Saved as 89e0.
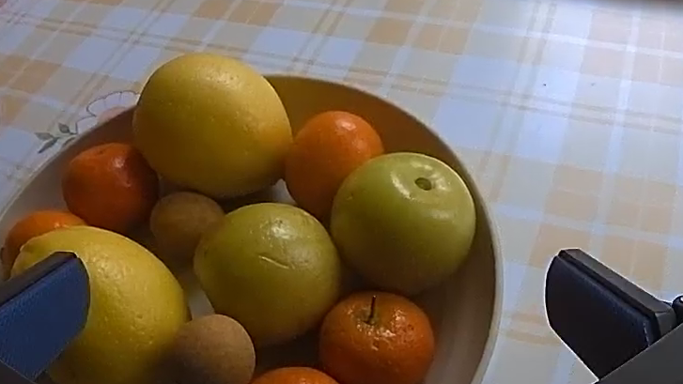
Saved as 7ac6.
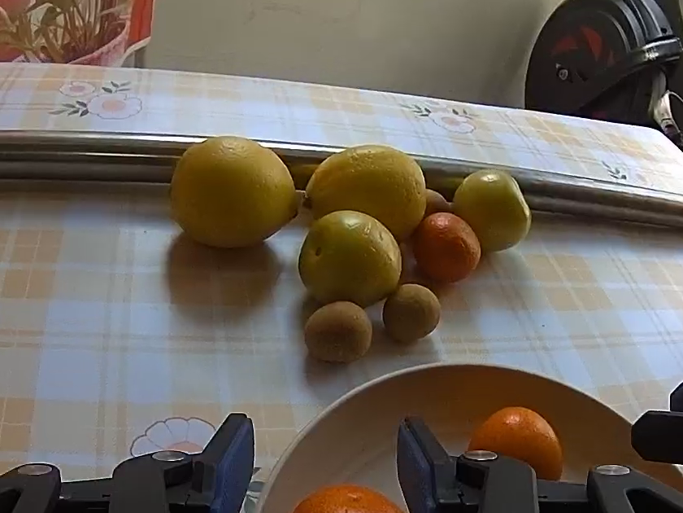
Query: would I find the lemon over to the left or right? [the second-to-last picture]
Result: Left
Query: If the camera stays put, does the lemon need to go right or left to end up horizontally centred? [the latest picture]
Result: Right
